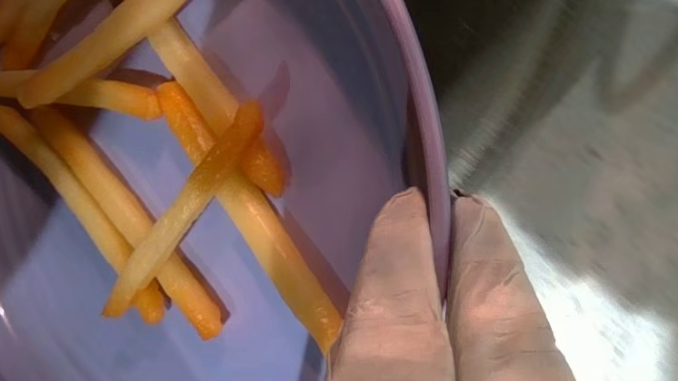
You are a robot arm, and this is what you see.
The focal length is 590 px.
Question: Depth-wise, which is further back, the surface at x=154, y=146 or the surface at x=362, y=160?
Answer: surface at x=154, y=146

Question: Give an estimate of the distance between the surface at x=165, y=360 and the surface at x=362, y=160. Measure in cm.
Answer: 10.7

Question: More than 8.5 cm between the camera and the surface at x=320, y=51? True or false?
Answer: true

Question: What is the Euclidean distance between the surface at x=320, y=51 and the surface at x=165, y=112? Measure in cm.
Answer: 5.6

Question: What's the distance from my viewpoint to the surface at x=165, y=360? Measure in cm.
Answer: 20.7

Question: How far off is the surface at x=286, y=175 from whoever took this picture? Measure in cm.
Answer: 17.8

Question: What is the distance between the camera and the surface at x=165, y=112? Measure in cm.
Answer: 18.8

